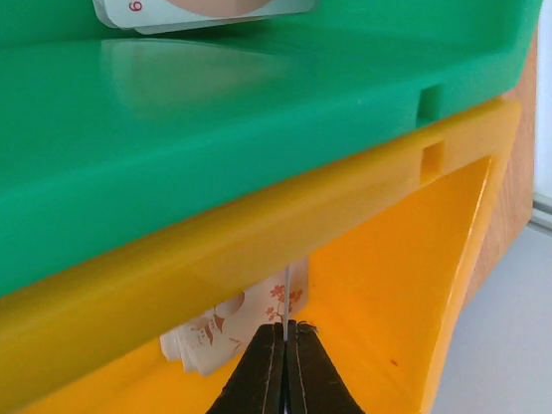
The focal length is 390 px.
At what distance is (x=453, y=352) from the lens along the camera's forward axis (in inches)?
15.29

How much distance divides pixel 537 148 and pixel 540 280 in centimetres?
13.5

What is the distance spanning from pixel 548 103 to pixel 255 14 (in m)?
0.333

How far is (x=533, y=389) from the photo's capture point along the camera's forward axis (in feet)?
1.137

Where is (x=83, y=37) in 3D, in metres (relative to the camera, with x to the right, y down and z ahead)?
(-0.046, -0.040, 0.092)

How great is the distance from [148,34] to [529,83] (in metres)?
0.302

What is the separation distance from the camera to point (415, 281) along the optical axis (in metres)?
0.121

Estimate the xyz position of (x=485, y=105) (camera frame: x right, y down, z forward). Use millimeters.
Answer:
(43, -20, 78)

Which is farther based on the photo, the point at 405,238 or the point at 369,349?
the point at 369,349

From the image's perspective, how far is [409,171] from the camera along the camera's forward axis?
67 mm

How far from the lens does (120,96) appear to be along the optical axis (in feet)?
0.176

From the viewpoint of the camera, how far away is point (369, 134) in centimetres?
5.9

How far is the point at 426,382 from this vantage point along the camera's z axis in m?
0.133

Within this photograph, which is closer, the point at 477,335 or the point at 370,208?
the point at 370,208

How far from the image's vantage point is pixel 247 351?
0.076 m

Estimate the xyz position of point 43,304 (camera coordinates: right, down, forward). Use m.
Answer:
(-0.022, 0.009, 0.036)

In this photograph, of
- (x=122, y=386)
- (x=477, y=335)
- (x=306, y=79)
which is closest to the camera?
(x=306, y=79)

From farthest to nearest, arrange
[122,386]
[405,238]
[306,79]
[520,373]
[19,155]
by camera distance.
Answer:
[520,373], [122,386], [405,238], [306,79], [19,155]

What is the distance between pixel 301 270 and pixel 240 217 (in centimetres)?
11.5

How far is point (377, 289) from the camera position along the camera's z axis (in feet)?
0.447

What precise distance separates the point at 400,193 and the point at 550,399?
389mm
